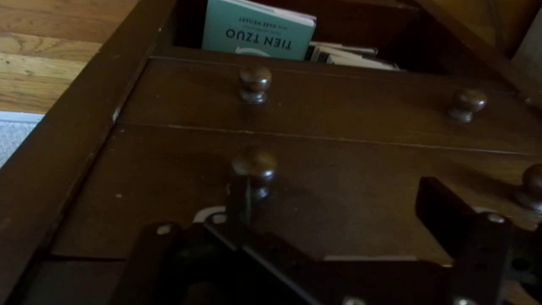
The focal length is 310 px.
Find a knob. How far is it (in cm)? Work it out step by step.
Position in the image: (469, 103)
Edge pixels: (461, 121), (473, 89)
Span in the image = √((473 - 461)² + (121 - 89)²) = 34 px
Physical span ≈ 2.9 cm
Depth = focal length · physical span / span in the image = 310 · 2.9 / 34 = 26.4 cm
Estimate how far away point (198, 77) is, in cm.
26.9
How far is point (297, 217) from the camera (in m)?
0.18
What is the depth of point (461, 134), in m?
0.26
